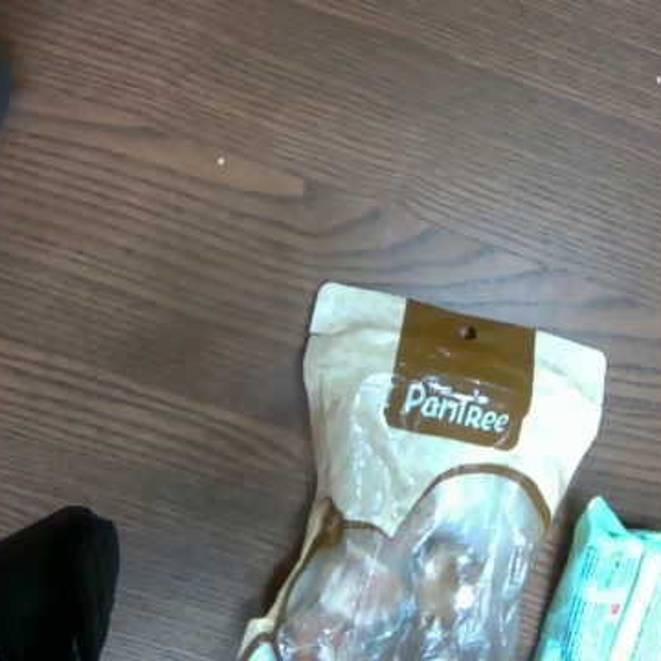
The Pantree snack bag at 458,397 is the target; the vertical direction the teal packet at 617,617 needs to travel in the image is up.
Best lateral move for the gripper to line up with the teal packet at 617,617: right.
Carrying the Pantree snack bag at 458,397 to the teal packet at 617,617 means a horizontal move to the right in the frame.
